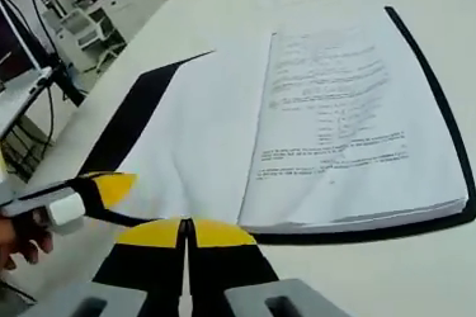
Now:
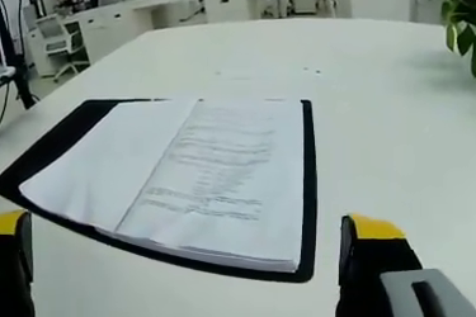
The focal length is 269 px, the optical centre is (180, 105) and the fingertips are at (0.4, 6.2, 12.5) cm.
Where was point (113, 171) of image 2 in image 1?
[206, 144]
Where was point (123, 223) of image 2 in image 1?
[245, 210]
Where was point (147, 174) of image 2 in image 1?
[252, 136]
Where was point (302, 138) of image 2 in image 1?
[410, 48]
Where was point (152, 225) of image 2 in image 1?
[286, 201]
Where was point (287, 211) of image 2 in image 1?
[434, 136]
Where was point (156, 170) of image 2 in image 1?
[261, 128]
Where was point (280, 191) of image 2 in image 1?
[417, 114]
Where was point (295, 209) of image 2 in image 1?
[441, 132]
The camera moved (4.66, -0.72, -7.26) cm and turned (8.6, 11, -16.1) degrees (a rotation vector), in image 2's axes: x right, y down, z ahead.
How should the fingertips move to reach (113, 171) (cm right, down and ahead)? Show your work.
In image 1: (206, 144)
Lens distortion: too large to triangulate
Depth ~ 34.9 cm
Right of the camera ~ -9.1 cm
Down from the camera ~ 9.1 cm
From the fingertips = (right, down, depth) - fingertips = (-9.1, 9.1, 34.9) - (0.4, 6.2, 12.5) = (-9.5, 2.9, 22.4) cm
Would closing now pinch that exact spot? no
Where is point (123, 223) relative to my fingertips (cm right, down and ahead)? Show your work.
In image 1: (245, 210)
Lens distortion: too large to triangulate
Depth ~ 26.2 cm
Right of the camera ~ -6.1 cm
Down from the camera ~ 12.7 cm
From the fingertips = (right, down, depth) - fingertips = (-6.1, 12.7, 26.2) - (0.4, 6.2, 12.5) = (-6.5, 6.5, 13.7) cm
Would closing now pinch that exact spot? no
